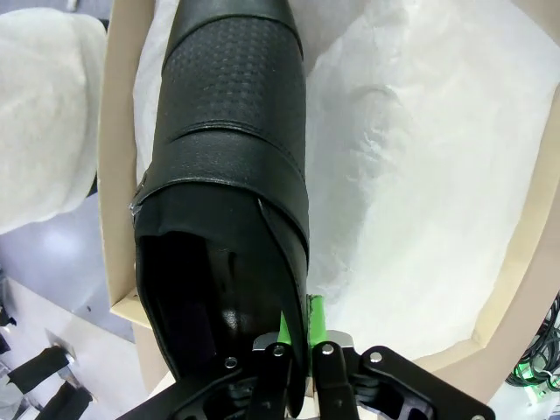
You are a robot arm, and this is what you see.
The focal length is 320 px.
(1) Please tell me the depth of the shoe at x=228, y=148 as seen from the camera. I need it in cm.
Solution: 10.2
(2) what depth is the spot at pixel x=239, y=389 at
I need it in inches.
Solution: 3.7
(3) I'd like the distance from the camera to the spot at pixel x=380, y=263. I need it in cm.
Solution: 21.7
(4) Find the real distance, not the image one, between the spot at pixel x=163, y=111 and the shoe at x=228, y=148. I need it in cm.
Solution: 4.2
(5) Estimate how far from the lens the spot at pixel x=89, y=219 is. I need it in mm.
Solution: 1636
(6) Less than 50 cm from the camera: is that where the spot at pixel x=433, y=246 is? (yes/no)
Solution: yes
